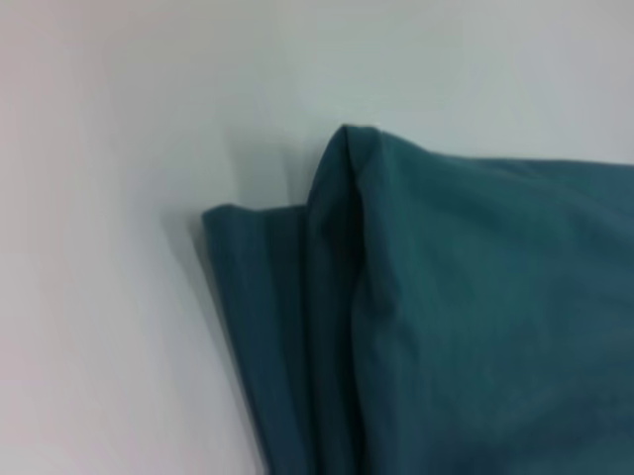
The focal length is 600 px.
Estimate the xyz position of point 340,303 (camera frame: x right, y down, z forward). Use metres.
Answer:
(0.012, 0.026, 0.248)

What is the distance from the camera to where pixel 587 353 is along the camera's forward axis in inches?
12.69

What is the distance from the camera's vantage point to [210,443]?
20.9cm

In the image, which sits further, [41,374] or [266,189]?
[266,189]

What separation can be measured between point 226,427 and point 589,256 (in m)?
0.241

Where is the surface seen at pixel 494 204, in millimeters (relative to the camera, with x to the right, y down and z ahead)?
(92, -19, 305)

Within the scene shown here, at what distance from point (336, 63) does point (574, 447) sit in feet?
0.755

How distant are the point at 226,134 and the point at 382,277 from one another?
9.8 centimetres

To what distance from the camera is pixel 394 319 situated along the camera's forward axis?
23.2 cm

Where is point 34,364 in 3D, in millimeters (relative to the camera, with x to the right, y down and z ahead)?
(-87, 39, 191)

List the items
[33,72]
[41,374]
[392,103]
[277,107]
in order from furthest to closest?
[392,103], [277,107], [33,72], [41,374]

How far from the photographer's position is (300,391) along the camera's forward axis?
9.16 inches

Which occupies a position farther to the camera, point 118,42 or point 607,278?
point 607,278

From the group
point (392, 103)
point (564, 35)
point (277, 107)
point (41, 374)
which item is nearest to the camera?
point (41, 374)

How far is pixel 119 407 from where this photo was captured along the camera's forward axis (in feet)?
0.651

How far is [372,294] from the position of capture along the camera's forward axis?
0.772 ft

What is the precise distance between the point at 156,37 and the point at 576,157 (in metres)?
0.301

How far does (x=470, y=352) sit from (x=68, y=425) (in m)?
0.174

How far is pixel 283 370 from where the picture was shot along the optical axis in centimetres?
23.3

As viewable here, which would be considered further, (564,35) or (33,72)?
(564,35)

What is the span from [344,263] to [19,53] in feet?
0.499

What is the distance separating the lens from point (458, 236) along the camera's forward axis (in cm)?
29.3

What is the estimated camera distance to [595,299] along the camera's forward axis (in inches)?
13.67
